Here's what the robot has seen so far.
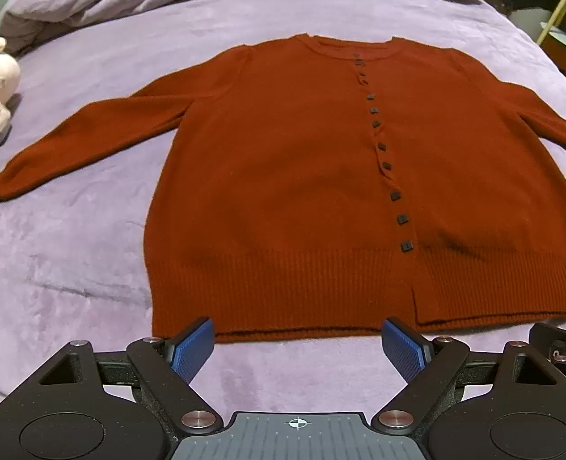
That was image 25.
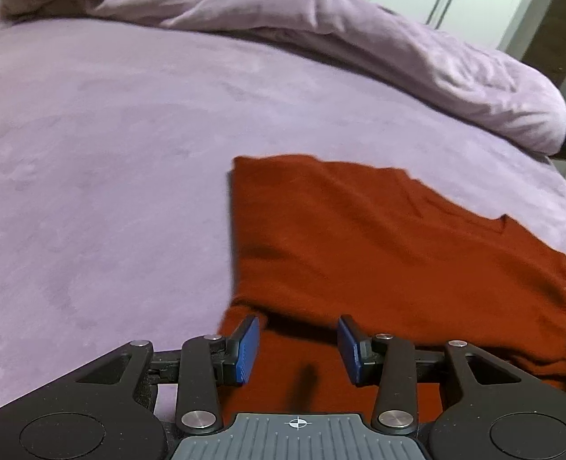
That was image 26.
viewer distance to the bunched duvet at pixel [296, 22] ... 23.1 inches
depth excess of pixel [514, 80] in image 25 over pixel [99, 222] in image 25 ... 5.5 inches
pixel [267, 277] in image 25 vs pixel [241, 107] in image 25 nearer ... Pixel [267, 277] in image 25
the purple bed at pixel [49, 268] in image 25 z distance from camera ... 11.4 inches
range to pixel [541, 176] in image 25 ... 12.0 inches
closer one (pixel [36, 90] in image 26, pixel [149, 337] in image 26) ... Pixel [149, 337] in image 26
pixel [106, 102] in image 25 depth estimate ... 16.2 inches
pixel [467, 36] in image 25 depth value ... 22.1 inches
